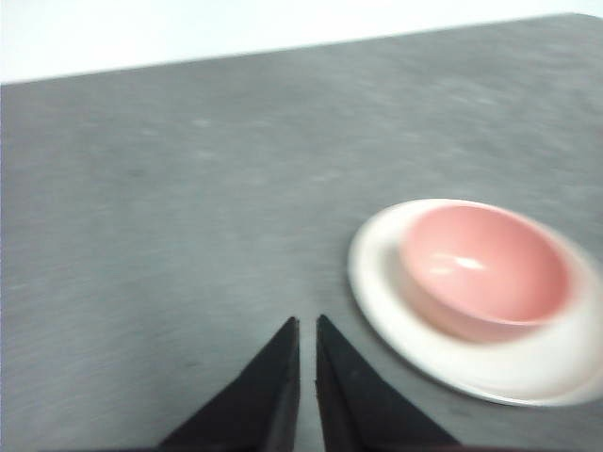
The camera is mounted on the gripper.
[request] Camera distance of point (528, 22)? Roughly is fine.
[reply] 93 cm
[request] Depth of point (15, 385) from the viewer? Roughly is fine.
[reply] 29 cm
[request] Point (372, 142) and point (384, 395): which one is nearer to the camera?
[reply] Point (384, 395)
